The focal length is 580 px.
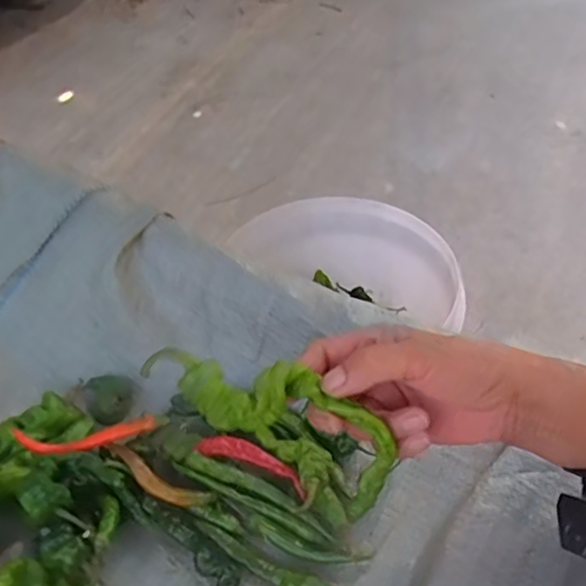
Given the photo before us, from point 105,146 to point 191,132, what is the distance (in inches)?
9.93

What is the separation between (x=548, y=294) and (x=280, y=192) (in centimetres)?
67.4

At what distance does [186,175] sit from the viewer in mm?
1520

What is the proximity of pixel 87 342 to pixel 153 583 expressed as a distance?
201 millimetres

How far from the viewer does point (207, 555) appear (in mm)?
393

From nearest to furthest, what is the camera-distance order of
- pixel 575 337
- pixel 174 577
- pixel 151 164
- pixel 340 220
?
pixel 174 577 → pixel 340 220 → pixel 575 337 → pixel 151 164

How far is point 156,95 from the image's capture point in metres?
1.890

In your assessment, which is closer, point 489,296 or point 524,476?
point 524,476

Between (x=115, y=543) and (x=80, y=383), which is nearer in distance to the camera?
(x=115, y=543)

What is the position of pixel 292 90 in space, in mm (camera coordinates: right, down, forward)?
(-1, -674, 1928)

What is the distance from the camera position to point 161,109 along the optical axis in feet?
5.902

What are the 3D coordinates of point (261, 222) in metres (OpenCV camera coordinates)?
(-0.039, -0.086, 0.707)

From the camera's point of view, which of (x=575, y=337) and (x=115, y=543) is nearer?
(x=115, y=543)

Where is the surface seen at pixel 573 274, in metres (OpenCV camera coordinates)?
(0.595, -0.040, 1.229)

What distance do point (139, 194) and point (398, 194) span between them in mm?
671

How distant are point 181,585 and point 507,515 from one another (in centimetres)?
22.3

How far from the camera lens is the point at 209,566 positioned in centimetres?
39.1

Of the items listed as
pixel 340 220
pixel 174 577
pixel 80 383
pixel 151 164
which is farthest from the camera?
pixel 151 164

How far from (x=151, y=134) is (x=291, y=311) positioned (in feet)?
4.546

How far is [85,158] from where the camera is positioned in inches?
62.13

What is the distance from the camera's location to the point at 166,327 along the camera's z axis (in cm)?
49.0

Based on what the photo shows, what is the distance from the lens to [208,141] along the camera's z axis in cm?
159.2

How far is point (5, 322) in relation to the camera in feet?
1.621
